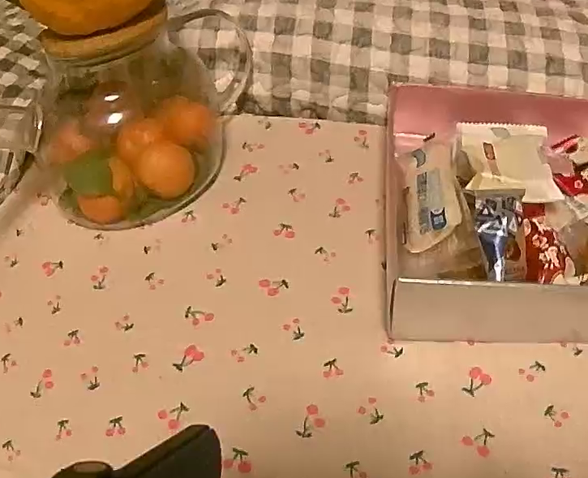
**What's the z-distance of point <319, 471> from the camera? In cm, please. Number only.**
26.1

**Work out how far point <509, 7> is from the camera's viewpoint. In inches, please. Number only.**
18.2

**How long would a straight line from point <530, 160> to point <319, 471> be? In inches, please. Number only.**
8.9

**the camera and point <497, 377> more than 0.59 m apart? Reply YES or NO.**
NO

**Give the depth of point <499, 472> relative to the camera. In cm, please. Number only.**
24.9

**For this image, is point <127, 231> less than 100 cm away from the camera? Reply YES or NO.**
YES

